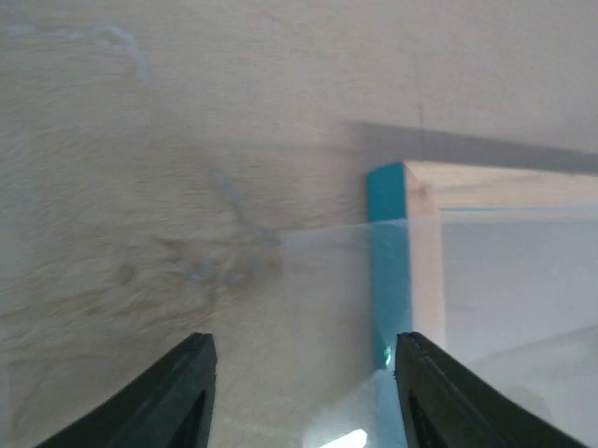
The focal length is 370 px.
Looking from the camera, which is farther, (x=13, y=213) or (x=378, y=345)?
(x=378, y=345)

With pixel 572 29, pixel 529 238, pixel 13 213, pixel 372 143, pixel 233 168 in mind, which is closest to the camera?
pixel 13 213

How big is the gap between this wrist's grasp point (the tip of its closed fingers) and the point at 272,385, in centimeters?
2.6

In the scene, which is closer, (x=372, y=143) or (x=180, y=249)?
(x=180, y=249)

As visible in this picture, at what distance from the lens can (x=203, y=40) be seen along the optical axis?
0.358ft

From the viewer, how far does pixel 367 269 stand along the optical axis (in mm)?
130

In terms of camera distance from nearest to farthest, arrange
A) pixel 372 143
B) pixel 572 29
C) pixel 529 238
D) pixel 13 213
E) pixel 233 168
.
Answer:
pixel 13 213 < pixel 233 168 < pixel 372 143 < pixel 529 238 < pixel 572 29

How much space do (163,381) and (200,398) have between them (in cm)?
2.1

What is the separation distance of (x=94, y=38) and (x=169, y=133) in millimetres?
31

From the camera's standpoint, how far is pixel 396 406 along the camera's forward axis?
0.433 ft

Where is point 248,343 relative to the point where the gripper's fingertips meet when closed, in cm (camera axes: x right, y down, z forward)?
(-1.7, 0.2, 1.5)

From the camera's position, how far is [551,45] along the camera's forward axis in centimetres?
18.6

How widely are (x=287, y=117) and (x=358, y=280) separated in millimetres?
61

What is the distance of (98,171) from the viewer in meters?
0.095

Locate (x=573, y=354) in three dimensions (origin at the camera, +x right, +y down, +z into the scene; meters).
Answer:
(0.136, 0.065, 0.180)

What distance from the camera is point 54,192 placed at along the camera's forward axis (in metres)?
0.091

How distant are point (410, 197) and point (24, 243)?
0.110 m

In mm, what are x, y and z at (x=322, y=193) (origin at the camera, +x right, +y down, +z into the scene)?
(8, -11, 124)

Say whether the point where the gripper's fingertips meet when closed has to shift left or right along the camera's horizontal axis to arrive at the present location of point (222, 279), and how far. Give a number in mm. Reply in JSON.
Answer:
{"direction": "left", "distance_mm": 24}

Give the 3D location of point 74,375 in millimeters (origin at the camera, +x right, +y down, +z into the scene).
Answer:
(-57, 38, 91)

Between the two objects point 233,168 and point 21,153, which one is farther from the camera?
point 233,168

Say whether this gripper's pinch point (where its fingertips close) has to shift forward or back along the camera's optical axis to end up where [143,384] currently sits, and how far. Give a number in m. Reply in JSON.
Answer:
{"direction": "back", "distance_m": 0.030}

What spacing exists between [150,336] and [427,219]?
101 millimetres

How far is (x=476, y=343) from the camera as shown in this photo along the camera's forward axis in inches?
5.98

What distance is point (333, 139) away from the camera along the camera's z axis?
12.7 cm

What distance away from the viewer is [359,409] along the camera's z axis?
0.126 m

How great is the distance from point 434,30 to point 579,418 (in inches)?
7.80
